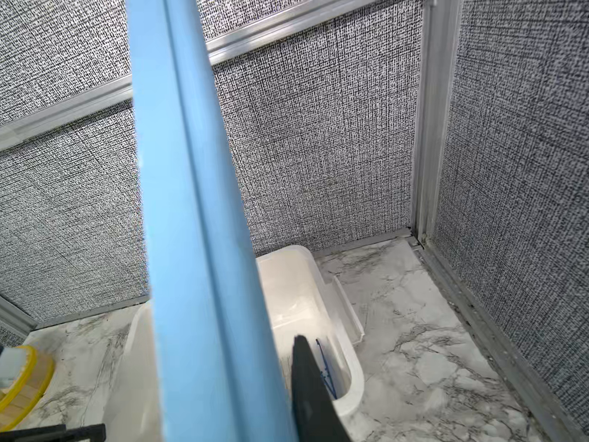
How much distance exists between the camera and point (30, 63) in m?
0.35

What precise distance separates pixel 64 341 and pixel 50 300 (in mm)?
157

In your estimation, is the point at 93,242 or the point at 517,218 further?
the point at 93,242

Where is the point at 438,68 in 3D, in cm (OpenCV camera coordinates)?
(23.4, -23.7, 43.5)

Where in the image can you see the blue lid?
(195, 229)

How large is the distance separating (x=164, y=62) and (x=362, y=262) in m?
0.58

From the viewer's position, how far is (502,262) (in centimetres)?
44.6

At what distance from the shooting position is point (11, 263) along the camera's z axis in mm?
581

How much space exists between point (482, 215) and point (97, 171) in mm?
737

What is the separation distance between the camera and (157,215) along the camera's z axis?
0.184 feet

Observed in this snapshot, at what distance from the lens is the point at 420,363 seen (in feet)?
1.43

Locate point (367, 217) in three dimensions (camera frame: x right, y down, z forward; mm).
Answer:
(174, -10, 639)

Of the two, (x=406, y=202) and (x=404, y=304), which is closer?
(x=404, y=304)

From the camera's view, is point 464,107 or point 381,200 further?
point 381,200

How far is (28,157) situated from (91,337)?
1.469ft

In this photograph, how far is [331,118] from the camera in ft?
1.59

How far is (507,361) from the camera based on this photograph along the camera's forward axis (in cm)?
45.1

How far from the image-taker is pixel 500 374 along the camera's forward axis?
41.7 cm
